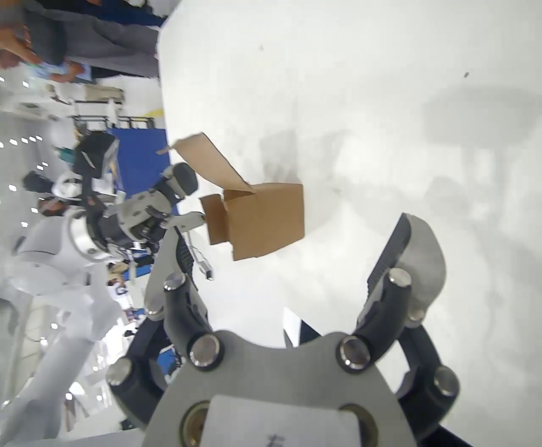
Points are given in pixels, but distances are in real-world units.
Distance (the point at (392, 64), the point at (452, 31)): 45 mm
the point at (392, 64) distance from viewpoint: 176 mm
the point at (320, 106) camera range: 235 mm
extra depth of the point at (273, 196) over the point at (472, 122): 104 mm
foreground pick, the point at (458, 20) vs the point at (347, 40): the point at (458, 20)
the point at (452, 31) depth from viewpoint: 142 mm
